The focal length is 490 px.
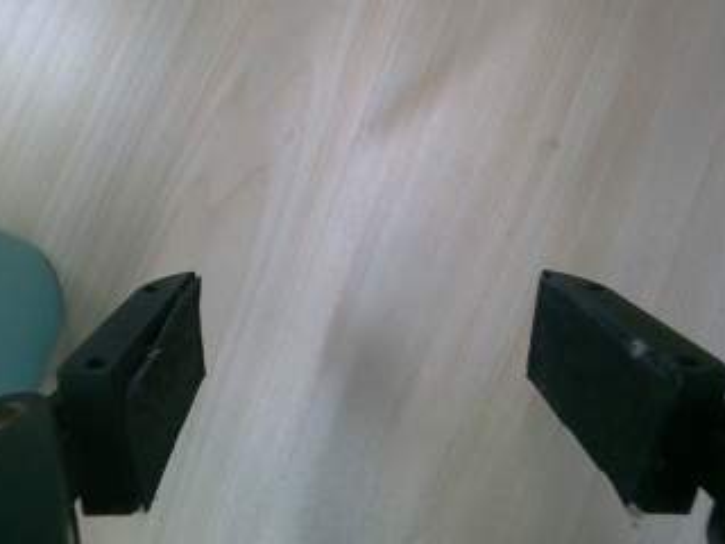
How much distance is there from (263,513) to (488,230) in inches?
4.62

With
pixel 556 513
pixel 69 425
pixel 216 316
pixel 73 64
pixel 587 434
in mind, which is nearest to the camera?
pixel 69 425

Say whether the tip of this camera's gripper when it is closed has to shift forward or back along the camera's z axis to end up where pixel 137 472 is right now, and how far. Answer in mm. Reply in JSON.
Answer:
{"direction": "back", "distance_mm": 46}

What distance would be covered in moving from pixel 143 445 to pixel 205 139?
134mm

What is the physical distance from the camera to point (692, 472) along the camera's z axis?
7.2 cm

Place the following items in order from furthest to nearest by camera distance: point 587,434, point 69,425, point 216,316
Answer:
1. point 216,316
2. point 587,434
3. point 69,425

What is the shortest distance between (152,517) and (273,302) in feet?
0.279

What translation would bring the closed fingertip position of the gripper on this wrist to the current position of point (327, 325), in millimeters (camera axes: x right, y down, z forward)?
(-12, 10, 50)

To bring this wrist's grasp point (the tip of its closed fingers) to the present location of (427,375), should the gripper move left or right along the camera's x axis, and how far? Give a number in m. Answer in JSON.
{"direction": "right", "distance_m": 0.020}

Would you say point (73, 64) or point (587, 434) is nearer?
point (587, 434)

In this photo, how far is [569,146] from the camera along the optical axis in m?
0.159

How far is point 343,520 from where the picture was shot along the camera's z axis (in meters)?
0.156

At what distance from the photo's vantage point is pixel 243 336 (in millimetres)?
166

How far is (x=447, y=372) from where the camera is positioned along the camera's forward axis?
157mm

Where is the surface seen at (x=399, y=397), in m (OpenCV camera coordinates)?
(0.011, 0.040, 0.158)

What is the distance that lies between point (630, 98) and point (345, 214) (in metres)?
0.095

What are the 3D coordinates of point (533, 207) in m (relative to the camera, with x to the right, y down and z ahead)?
(0.053, -0.020, 0.158)

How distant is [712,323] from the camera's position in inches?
5.78

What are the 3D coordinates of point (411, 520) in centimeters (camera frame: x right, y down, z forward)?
(1.5, 7.7, 15.3)

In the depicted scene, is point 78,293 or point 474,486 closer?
point 474,486

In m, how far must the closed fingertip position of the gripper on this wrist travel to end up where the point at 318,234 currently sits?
0.059

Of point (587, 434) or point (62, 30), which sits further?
point (62, 30)

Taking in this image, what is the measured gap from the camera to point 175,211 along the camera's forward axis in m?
0.176

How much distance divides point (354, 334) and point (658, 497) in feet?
0.328

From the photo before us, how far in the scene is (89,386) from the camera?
63 mm

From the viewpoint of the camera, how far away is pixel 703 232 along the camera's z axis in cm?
15.0

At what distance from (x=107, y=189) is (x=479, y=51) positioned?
5.66 inches
